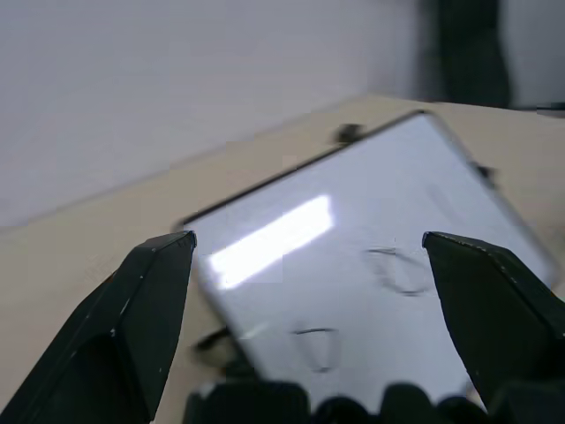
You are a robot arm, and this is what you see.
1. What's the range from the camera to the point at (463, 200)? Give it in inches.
About 11.9 in
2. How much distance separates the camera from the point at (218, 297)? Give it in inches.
About 8.0 in
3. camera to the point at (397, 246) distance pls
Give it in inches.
About 10.2 in
